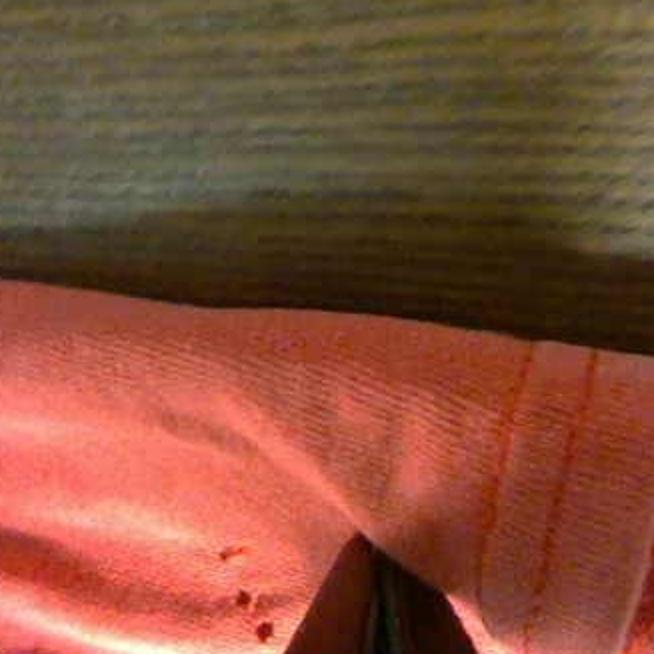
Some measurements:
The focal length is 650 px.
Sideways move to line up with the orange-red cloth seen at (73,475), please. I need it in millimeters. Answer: 46 mm to the left
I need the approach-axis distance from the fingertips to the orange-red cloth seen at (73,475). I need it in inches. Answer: 0.3 in
